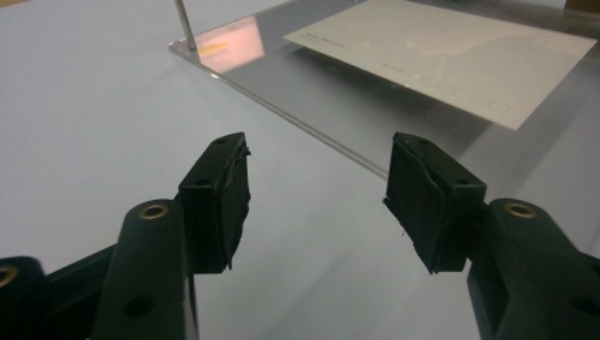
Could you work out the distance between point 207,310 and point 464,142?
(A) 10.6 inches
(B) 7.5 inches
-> (B) 7.5 inches
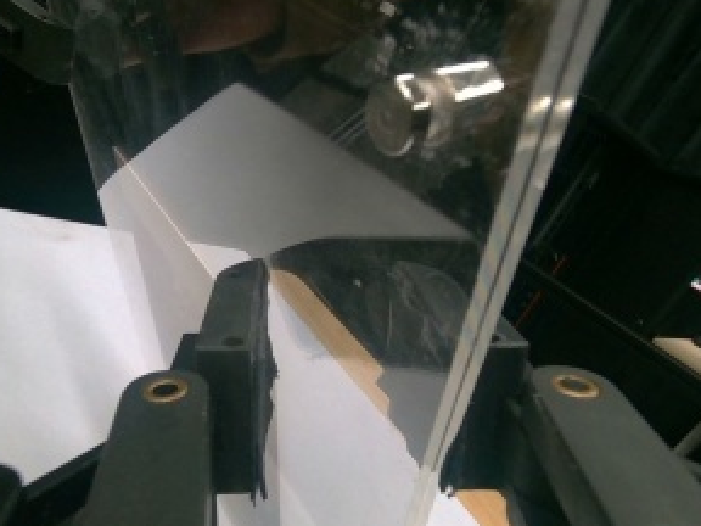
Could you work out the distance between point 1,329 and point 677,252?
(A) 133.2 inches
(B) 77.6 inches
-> (B) 77.6 inches
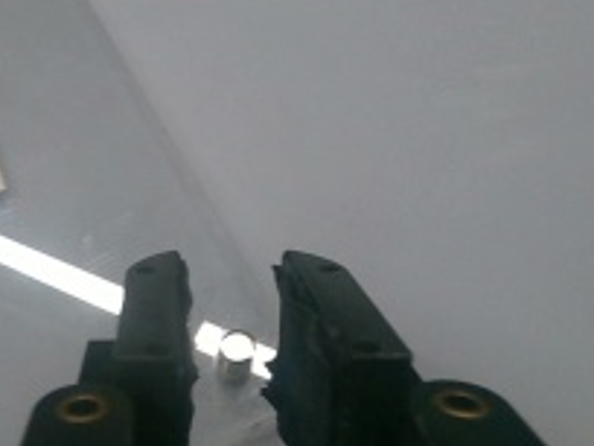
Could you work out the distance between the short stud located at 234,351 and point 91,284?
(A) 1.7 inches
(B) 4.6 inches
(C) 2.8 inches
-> (A) 1.7 inches
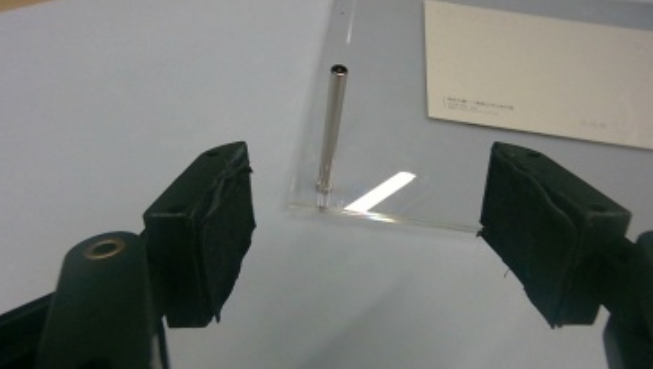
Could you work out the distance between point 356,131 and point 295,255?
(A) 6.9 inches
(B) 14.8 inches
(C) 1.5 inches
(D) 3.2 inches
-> (D) 3.2 inches
